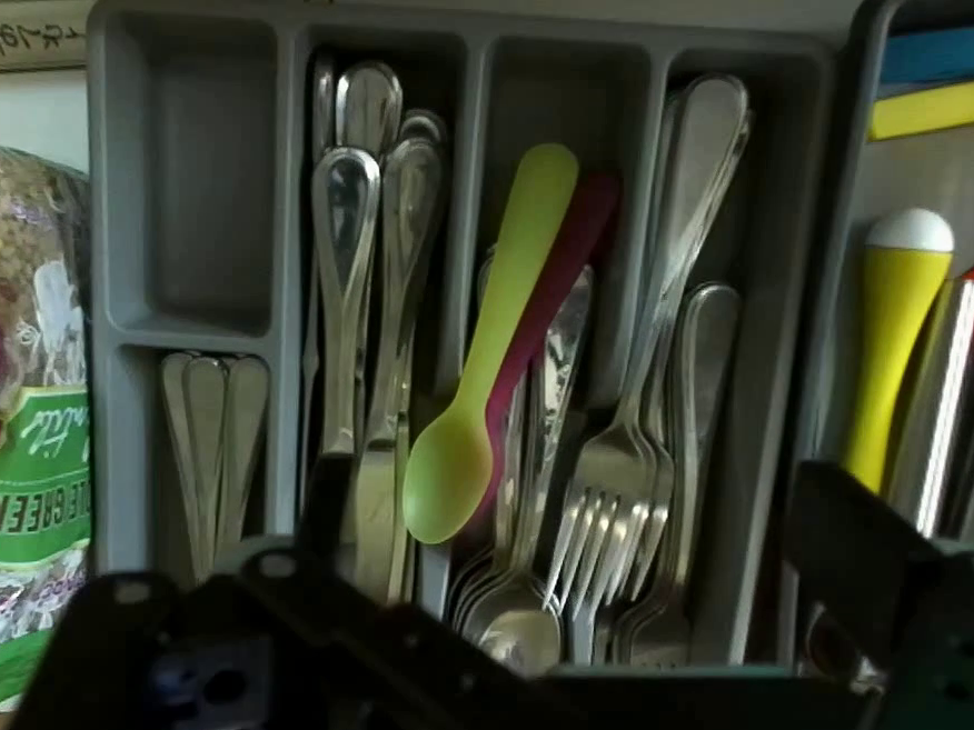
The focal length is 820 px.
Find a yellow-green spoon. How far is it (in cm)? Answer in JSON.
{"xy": [451, 453], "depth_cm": 31.9}
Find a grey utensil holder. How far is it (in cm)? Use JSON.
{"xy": [200, 65], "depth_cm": 30.6}
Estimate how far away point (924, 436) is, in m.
0.300
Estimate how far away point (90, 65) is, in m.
0.287
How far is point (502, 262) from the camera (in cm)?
30.6
